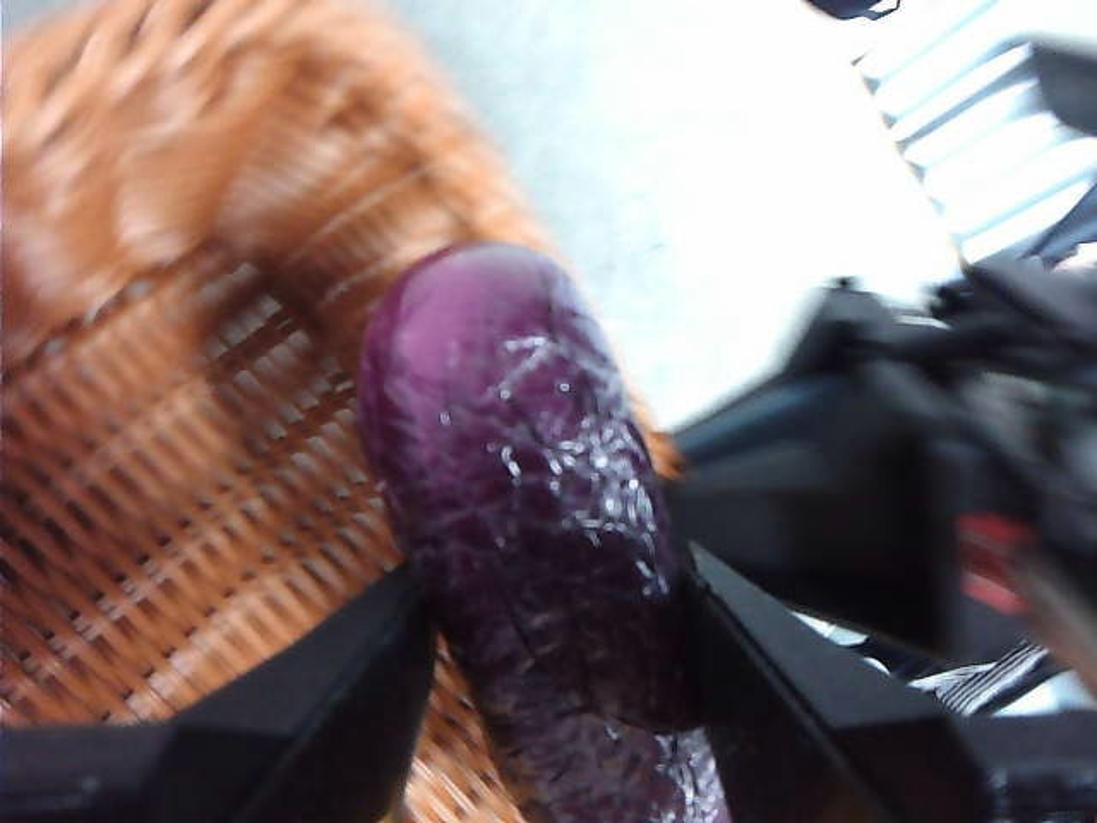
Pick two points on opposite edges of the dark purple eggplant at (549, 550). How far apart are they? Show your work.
Actual size ~ 3.5 cm
Opposite edges: (429, 597), (663, 508)
Size in pixels = sqrt((663 - 429)**2 + (597 - 508)**2) = 250 px
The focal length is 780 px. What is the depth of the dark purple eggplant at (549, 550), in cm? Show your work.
Distance from the camera = focal length * actual size / size in pixels = 780 * 3.5 / 250 = 10.9 cm
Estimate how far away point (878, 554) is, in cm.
17.4
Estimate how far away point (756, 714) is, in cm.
9.5
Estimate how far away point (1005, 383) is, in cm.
16.7
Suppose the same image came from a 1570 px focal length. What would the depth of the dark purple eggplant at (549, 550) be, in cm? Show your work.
Distance from the camera = focal length * actual size / size in pixels = 1570 * 3.5 / 250 = 22.0 cm
